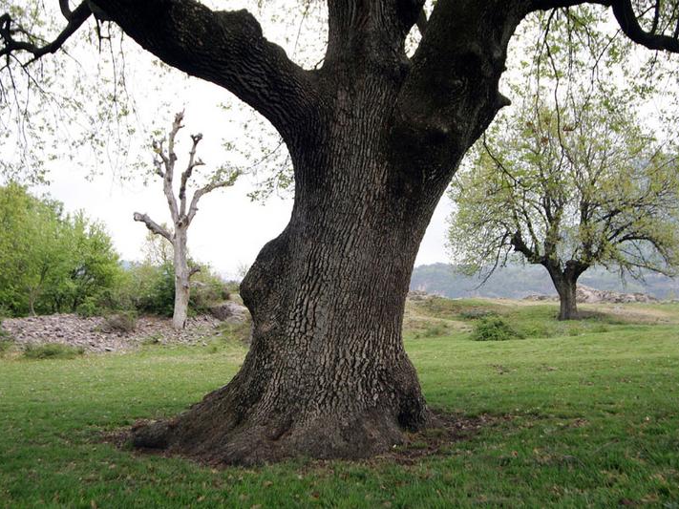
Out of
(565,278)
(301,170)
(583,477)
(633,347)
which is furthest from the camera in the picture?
(565,278)

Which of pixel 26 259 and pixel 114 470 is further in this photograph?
pixel 26 259

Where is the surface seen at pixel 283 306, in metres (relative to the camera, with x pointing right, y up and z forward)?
(-0.73, -0.67, 6.13)

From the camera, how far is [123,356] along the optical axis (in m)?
22.1

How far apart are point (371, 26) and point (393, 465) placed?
541cm

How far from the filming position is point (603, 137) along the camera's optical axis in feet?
86.9

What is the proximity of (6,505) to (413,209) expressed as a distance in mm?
5284

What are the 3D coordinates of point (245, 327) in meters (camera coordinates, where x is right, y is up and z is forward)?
(-5.76, -4.46, 29.12)

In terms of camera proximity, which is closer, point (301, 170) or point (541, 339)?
point (301, 170)

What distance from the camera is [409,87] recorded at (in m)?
6.08

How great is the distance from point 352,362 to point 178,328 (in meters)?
24.6

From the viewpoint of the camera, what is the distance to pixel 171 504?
424cm

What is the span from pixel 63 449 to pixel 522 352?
1587 cm

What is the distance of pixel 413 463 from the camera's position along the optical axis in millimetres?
5311

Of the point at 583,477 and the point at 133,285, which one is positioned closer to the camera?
the point at 583,477

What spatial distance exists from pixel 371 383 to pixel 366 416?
41 cm

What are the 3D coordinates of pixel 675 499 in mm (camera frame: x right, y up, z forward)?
(2706, -1976, 3853)

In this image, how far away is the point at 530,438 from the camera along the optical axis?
19.6 ft

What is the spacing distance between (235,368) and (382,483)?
13.1 m

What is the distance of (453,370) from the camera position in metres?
14.2

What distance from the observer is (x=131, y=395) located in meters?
11.1

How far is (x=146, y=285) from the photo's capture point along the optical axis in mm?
31887

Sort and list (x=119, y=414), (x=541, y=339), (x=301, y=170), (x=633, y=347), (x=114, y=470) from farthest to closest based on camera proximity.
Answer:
(x=541, y=339) > (x=633, y=347) > (x=119, y=414) > (x=301, y=170) > (x=114, y=470)
